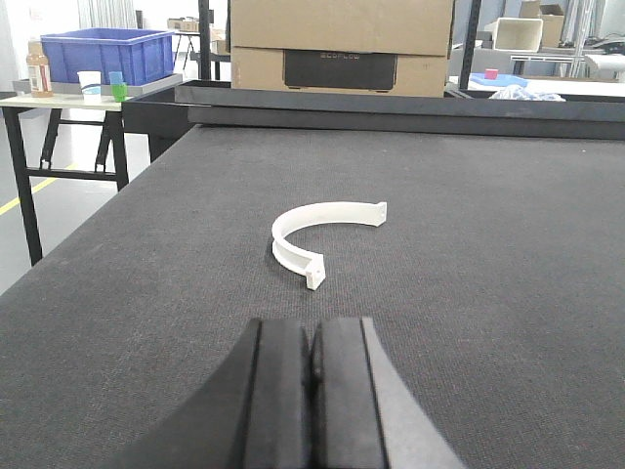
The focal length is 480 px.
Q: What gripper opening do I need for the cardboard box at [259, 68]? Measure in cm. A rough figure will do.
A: 8 centimetres
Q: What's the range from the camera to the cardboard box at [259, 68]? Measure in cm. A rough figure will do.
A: 106 centimetres
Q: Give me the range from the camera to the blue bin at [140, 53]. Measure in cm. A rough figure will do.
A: 169 centimetres
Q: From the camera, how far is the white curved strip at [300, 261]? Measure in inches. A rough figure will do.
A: 18 inches
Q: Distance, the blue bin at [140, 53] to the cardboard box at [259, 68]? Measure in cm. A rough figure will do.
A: 82 centimetres
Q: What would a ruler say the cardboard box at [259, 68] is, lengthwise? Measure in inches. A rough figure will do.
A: 18 inches
